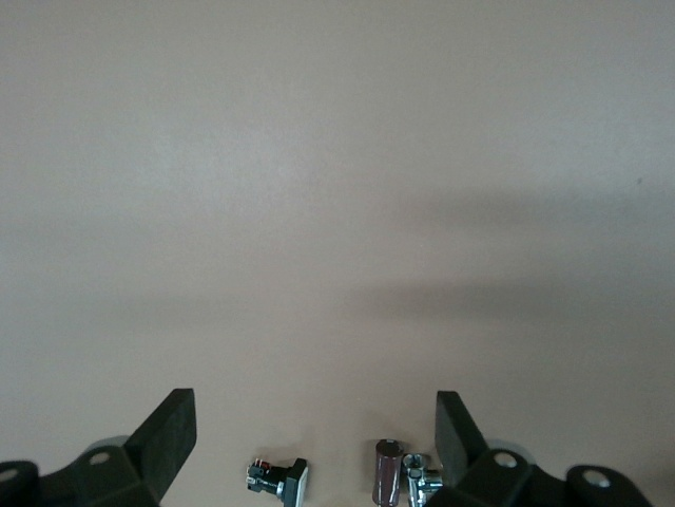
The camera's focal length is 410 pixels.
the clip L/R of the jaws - Left
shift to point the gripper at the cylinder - Right: 0.057 metres / down: 0.175 metres
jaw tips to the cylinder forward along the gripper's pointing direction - 0.233 metres
